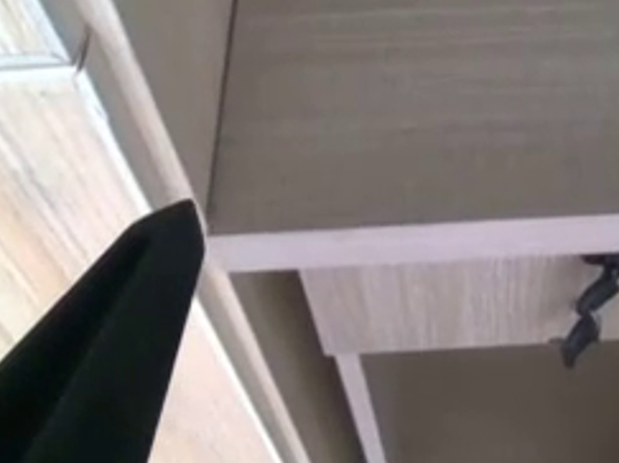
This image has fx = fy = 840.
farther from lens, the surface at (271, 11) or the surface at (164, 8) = surface at (271, 11)
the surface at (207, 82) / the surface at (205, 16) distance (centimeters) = 2.7
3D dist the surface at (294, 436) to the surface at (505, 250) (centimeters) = 22.5
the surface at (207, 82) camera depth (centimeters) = 35.0
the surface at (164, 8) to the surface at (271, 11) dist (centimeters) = 10.7
